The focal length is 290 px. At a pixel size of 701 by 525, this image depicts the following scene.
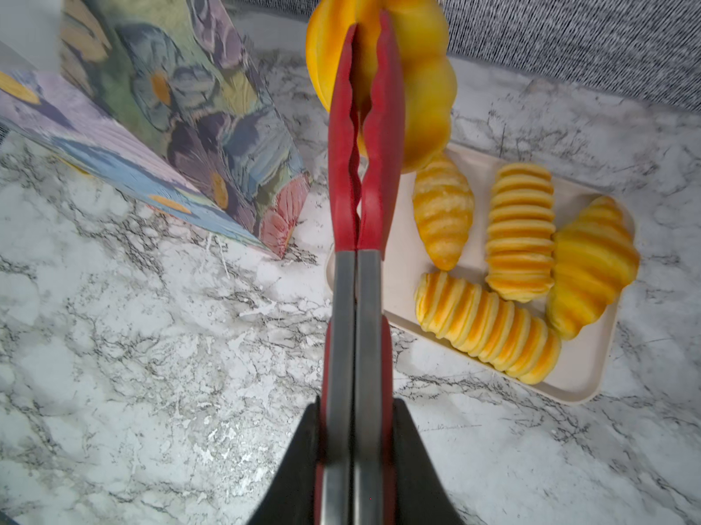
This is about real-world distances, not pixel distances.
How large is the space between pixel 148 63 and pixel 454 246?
0.933ft

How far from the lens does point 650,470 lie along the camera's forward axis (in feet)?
0.952

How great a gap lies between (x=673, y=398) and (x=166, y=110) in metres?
0.496

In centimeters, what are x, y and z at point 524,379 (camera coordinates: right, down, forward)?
(17.2, 10.7, 29.2)

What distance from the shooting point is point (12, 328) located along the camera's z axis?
394mm

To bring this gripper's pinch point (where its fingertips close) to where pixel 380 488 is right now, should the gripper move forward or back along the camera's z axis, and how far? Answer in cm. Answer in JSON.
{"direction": "back", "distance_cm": 1.8}

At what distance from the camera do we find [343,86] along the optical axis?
0.107 metres

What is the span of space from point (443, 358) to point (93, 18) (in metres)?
0.356

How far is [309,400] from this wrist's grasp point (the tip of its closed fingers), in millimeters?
263

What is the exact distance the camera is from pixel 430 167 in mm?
338

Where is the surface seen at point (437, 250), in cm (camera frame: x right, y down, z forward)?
(9.4, -1.3, 32.0)

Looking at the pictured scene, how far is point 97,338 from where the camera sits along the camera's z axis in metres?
0.379

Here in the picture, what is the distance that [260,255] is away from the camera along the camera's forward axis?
1.238ft

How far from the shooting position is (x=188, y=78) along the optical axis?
0.170 meters

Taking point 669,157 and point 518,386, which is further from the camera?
point 669,157

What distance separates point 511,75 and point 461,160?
138mm

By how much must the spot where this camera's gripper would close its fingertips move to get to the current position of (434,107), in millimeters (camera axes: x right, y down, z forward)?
(35, -111, 29)

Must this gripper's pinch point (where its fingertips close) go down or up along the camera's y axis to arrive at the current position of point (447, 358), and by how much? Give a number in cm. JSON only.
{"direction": "down", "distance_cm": 5.1}

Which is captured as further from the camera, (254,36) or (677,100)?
(254,36)

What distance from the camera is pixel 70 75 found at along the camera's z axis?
4.61 inches

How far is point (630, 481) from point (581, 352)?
11.5 cm

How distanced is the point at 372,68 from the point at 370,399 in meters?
0.113

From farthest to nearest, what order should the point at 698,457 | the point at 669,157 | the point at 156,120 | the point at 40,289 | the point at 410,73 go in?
the point at 40,289 > the point at 669,157 > the point at 698,457 > the point at 156,120 > the point at 410,73

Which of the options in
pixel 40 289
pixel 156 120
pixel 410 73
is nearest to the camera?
pixel 410 73

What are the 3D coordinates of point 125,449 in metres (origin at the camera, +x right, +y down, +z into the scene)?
(-0.262, 0.203, 0.348)

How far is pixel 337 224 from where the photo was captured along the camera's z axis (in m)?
0.094

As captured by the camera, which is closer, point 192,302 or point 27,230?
point 192,302
